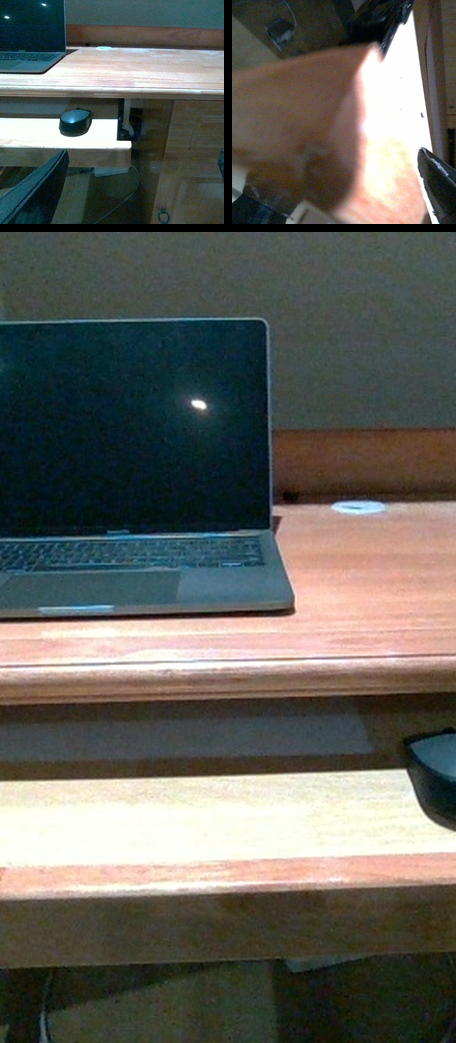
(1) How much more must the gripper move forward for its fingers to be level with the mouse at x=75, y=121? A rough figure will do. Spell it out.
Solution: Two hundred twenty-seven millimetres
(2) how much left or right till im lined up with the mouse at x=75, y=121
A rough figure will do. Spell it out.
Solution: Left one hundred one millimetres
